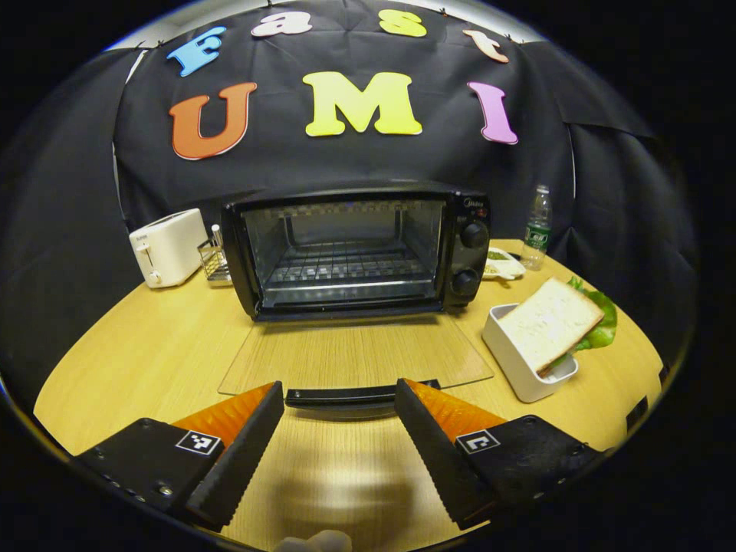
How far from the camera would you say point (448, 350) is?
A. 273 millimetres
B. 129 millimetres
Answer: A
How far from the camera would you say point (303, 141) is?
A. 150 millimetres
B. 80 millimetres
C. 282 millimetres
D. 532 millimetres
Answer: D
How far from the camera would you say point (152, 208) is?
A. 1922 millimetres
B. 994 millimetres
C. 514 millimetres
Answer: C
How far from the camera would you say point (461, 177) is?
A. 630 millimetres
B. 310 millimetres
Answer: A
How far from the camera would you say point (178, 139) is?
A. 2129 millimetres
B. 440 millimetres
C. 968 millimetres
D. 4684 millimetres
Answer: B
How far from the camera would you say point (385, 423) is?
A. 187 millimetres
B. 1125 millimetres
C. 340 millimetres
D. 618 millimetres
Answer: A
